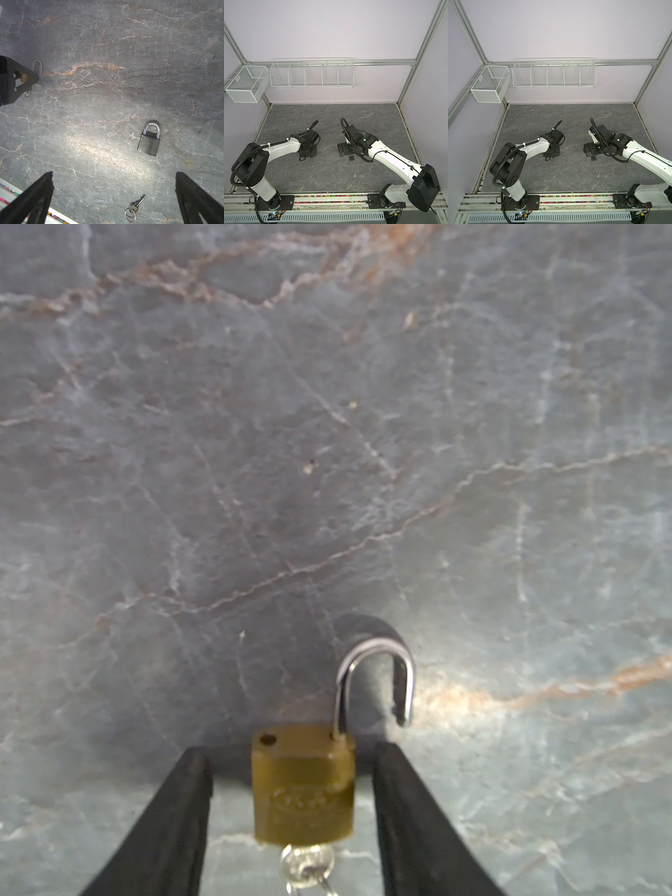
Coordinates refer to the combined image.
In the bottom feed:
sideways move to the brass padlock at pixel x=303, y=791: 0.5 centimeters to the right
